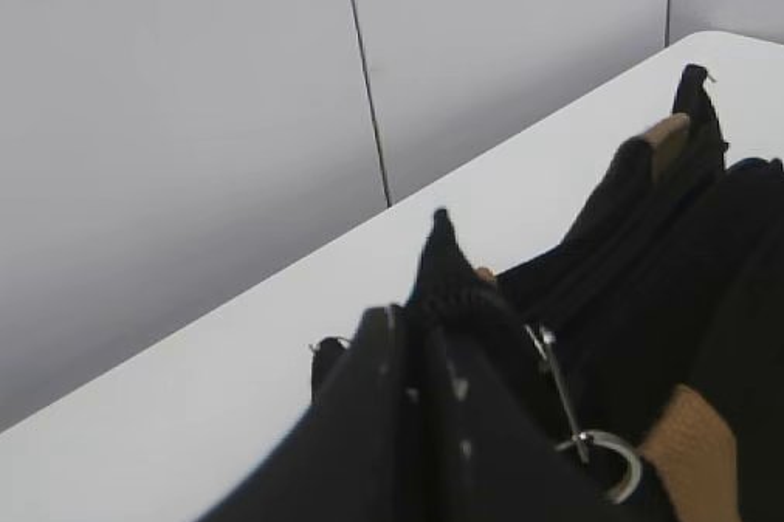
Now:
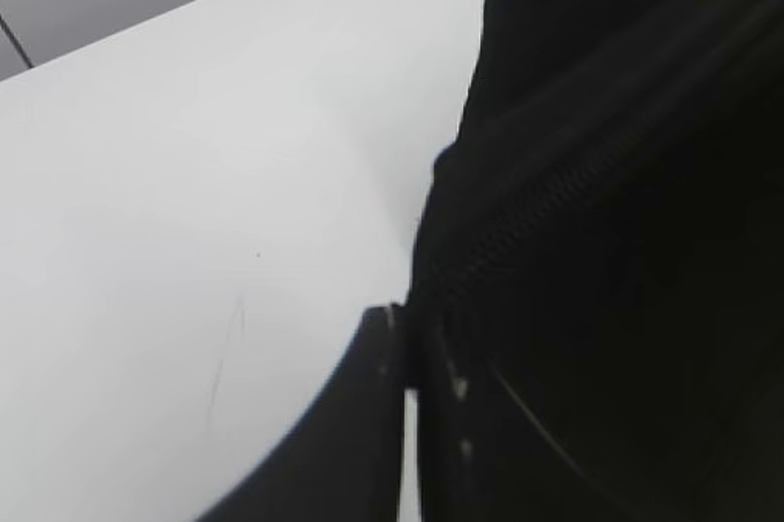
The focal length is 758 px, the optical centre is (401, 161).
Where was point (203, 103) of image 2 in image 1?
[90, 494]
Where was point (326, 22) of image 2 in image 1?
[211, 389]
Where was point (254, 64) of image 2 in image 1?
[142, 444]
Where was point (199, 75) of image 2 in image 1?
[86, 464]
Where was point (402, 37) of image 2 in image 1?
[282, 395]
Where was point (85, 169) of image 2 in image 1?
out of view
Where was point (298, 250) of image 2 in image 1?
out of view
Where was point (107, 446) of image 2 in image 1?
out of view
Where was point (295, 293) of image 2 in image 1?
out of view
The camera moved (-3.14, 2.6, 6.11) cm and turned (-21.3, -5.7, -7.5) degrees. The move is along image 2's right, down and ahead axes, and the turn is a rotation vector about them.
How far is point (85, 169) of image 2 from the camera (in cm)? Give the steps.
Same point in image 1: out of view, so can't triangulate
Depth: about 38.6 cm
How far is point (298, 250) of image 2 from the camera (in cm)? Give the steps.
Same point in image 1: out of view, so can't triangulate
Depth: about 33.9 cm
